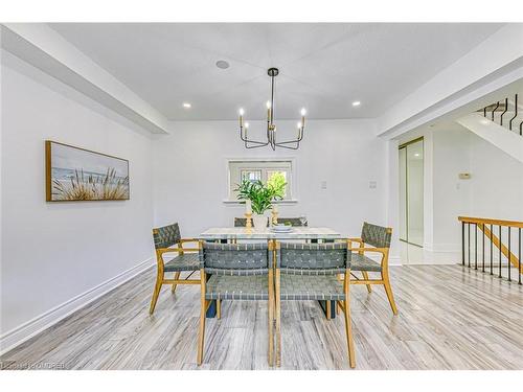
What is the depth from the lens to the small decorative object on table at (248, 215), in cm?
276.4
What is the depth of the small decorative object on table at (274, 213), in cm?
276.8
